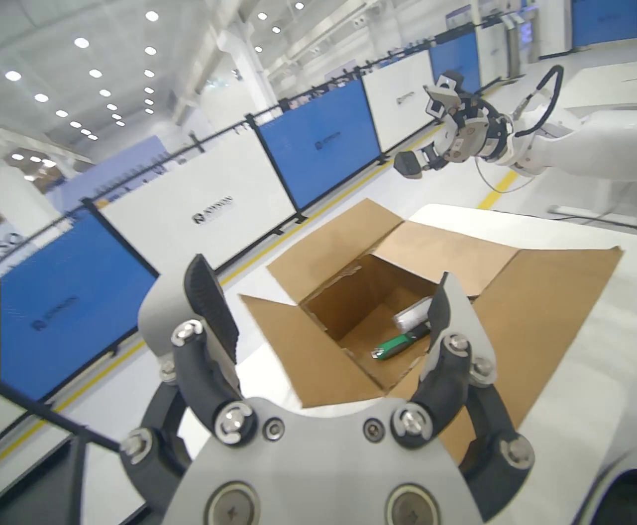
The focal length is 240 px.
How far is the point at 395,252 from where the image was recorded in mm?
471

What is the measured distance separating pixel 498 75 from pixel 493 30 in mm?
800

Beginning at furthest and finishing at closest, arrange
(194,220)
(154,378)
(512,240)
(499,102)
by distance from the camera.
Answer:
(499,102), (194,220), (154,378), (512,240)

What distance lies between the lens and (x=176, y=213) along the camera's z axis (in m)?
2.067

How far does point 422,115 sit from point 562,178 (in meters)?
2.400

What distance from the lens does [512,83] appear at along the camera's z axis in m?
4.089

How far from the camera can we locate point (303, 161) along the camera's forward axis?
2.633 metres

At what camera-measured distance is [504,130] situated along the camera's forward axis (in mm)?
331

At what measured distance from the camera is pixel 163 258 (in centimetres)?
209.6

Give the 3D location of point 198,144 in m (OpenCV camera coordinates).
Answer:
(-1.122, -1.045, 2.049)

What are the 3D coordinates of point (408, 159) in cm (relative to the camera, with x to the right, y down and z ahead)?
(13.7, -16.9, 38.8)

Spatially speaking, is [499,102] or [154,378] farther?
[499,102]

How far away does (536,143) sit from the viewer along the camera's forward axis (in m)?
0.336

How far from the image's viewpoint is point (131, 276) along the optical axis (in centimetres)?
199.0

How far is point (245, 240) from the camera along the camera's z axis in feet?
8.188

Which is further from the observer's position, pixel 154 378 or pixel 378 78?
pixel 378 78

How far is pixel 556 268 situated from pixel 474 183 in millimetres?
2215

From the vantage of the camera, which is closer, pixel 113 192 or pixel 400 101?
pixel 113 192

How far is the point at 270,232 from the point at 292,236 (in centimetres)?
26.7

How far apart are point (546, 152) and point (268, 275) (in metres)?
2.026

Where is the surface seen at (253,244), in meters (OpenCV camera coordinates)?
(-0.773, -0.196, 2.556)

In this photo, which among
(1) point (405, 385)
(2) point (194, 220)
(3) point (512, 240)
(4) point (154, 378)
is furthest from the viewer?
(2) point (194, 220)

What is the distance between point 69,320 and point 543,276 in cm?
283.7
